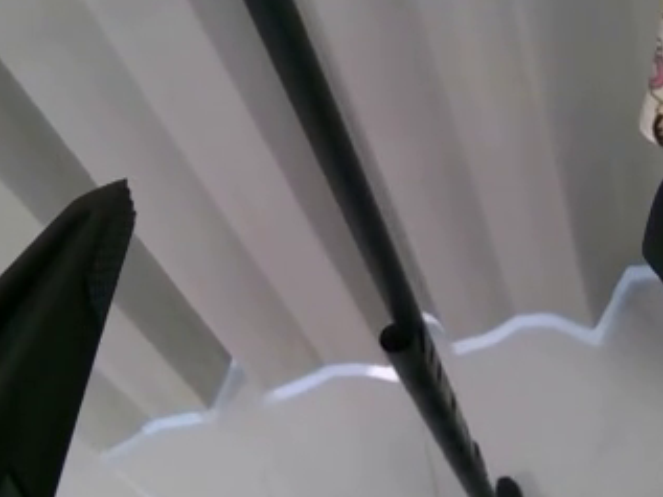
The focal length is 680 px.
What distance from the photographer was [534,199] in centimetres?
107.0

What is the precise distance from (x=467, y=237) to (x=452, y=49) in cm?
35.4

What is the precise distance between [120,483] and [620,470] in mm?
896

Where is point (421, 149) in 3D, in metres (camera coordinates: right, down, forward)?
(0.132, -0.147, 1.001)

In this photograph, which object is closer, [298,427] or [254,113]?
[254,113]

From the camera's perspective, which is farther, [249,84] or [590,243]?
[590,243]

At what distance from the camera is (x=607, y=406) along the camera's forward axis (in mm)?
1113

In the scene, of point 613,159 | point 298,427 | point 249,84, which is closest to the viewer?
point 249,84

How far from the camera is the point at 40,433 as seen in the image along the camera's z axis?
15.6 cm

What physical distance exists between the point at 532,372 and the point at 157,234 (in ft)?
2.216

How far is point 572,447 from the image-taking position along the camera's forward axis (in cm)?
109.4

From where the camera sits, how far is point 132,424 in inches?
53.39

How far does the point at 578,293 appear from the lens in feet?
3.861

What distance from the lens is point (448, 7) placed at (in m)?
0.844

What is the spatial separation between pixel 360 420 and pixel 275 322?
0.773 feet

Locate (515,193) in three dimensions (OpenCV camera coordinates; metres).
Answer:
(0.288, -0.087, 1.060)

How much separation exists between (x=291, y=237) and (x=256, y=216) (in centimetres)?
6.6

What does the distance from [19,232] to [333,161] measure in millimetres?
842

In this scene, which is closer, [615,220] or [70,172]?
[70,172]

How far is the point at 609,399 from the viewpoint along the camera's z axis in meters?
1.118

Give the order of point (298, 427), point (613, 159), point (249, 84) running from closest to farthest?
1. point (249, 84)
2. point (613, 159)
3. point (298, 427)

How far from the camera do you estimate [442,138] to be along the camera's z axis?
3.255 feet

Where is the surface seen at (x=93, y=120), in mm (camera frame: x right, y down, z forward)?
(-317, -170, 892)
